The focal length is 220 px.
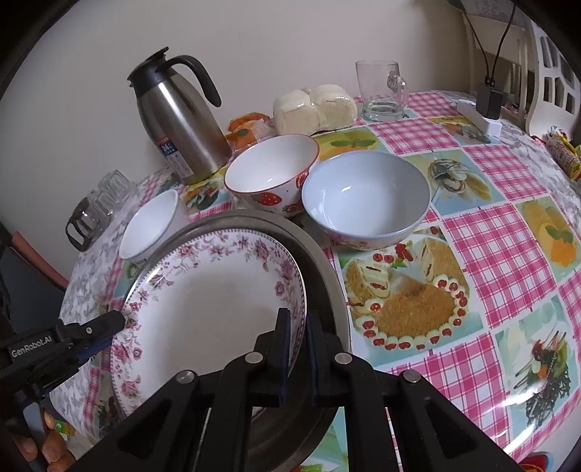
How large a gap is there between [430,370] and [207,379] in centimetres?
15.6

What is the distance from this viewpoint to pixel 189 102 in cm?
29.1

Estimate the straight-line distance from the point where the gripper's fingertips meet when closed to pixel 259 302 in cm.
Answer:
4.9

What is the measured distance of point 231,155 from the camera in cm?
41.4

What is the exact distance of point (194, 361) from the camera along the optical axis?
16.6 centimetres

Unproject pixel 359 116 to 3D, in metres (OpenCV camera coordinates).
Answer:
(0.129, -0.280, 0.369)

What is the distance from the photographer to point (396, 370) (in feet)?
0.466

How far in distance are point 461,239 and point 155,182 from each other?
63.9 cm

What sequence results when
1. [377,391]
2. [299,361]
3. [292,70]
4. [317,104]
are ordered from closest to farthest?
[377,391], [299,361], [317,104], [292,70]

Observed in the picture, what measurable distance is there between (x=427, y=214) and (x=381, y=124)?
229 mm

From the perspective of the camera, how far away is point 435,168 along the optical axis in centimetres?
23.9

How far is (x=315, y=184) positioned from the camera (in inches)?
8.15

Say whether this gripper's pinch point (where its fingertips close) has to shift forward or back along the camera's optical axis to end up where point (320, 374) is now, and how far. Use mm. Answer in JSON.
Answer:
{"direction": "back", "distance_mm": 58}

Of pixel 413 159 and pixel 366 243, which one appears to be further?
pixel 413 159

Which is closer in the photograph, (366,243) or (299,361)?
(299,361)

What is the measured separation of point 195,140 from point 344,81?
1.276ft

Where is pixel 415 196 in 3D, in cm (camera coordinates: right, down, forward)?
(11.0, -5.4, 17.8)

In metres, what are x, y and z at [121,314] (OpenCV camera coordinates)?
(-0.147, 0.050, 0.143)

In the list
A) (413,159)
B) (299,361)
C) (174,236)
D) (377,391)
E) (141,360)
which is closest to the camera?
(377,391)

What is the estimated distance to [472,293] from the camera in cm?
15.1

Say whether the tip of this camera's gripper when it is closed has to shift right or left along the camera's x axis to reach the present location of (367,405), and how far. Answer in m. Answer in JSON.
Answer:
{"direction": "right", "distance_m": 0.020}

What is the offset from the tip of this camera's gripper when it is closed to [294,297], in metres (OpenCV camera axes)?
(-0.001, -0.011, 0.010)

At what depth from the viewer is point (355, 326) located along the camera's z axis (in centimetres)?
17.2

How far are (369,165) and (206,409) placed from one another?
9.41 inches

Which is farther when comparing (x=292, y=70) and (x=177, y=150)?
(x=292, y=70)

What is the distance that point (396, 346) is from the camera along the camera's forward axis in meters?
0.153

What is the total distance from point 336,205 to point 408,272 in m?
0.095
